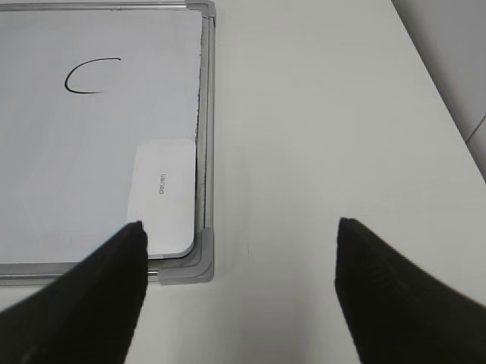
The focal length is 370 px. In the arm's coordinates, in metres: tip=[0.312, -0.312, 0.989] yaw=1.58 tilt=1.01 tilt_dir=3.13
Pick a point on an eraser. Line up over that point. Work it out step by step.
Eraser: pixel (164, 195)
Spot straight below the gripper: (228, 348)
Gap right in the picture ≈ -0.062 m
Gap up in the picture ≈ 0.133 m
Picture right, in the arm's axes = (cos(yaw), sin(yaw)) = (cos(1.58), sin(1.58)) = (-0.009, 1.000)
Picture up, in the arm's axes = (-sin(yaw), cos(yaw)) = (-1.000, -0.009)
Move = gap right * picture right + gap up * picture up = -0.062 * (-0.009, 1.000) + 0.133 * (-1.000, -0.009) = (-0.132, -0.063) m
New position = tip + move = (0.312, -0.312) + (-0.132, -0.063) = (0.180, -0.375) m
Length of the move = sqrt((-0.132)^2 + (-0.063)^2) = 0.146 m
Lined up already (within 0.02 m)? 0.146 >= 0.02, so no
